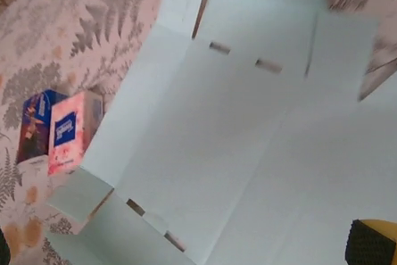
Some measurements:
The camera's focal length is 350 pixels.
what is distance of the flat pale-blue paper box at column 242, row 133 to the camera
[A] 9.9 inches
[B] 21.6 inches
A
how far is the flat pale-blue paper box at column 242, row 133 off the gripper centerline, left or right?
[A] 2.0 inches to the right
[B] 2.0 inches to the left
A
